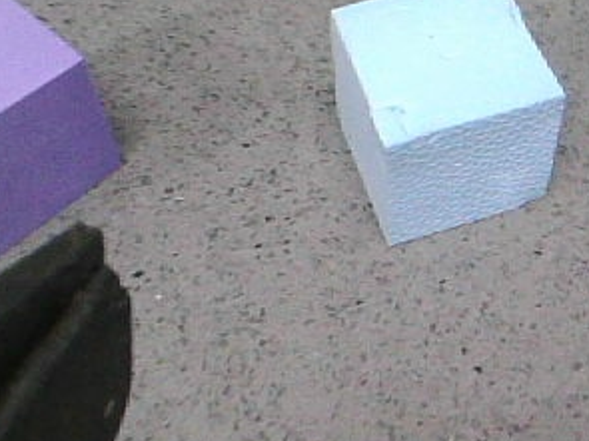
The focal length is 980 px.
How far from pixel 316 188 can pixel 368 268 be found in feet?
0.123

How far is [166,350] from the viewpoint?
12.77 inches

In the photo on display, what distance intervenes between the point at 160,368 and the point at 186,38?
14.0 centimetres

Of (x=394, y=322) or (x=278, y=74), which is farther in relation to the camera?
(x=278, y=74)

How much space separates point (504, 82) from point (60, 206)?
0.159m

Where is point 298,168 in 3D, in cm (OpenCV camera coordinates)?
(0.1, -1.9, 35.8)

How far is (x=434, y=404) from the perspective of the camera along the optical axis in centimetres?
30.6

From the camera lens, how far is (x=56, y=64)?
0.314 m

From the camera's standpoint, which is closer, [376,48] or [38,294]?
[38,294]

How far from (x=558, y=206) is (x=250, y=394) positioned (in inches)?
4.78

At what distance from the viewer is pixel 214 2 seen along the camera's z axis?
40.7 cm

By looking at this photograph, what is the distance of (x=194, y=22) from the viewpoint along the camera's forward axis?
0.401 m

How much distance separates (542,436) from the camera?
297mm

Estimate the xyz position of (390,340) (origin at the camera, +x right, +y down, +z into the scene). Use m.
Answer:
(0.031, 0.038, 0.318)

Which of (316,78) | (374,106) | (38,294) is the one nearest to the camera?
(38,294)

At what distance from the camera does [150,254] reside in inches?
13.53

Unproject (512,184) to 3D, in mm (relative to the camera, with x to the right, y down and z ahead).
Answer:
(73, -11, 325)

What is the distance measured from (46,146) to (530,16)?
19.3 cm

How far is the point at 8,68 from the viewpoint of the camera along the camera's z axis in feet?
1.034

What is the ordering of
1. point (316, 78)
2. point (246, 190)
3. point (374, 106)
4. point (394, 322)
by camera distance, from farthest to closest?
point (316, 78)
point (246, 190)
point (394, 322)
point (374, 106)

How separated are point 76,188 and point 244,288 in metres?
0.070

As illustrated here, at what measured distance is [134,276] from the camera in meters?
0.340

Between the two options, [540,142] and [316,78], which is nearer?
[540,142]
